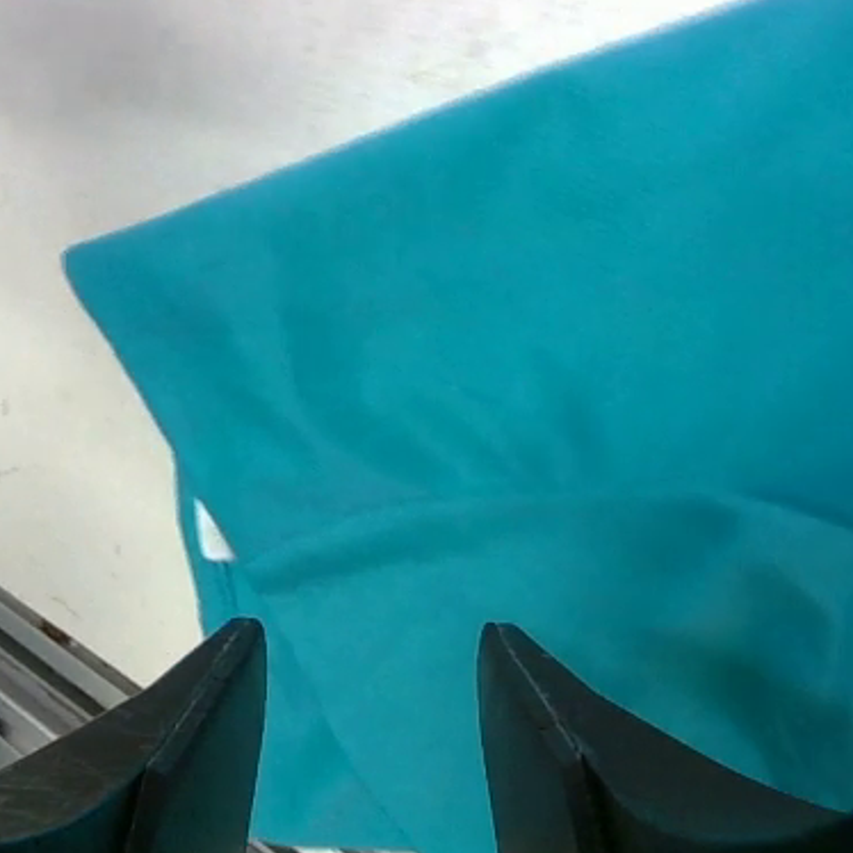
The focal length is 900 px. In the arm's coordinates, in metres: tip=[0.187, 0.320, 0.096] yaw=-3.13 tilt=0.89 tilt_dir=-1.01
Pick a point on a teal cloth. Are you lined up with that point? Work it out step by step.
Teal cloth: pixel (683, 356)
Where the gripper would land if it went straight down: (535, 554)
Offset right in the image: about 0.032 m
Offset up in the image: about 0.047 m
Image right, in the arm's axes = (cos(yaw), sin(yaw)) = (cos(-3.13), sin(-3.13)) = (-1.000, -0.012)
Image up, in the arm's axes = (-sin(yaw), cos(yaw)) = (0.012, -1.000)
Move = offset right * image right + offset up * image up = 0.032 * (-1.000, -0.012) + 0.047 * (0.012, -1.000) = (-0.031, -0.047) m
Goal = tip + move = (0.187, 0.320) + (-0.031, -0.047) = (0.156, 0.273) m
Length of the move = sqrt((-0.031)^2 + (-0.047)^2) = 0.056 m
Lined up (within 0.02 m)? 0.056 >= 0.02, so no
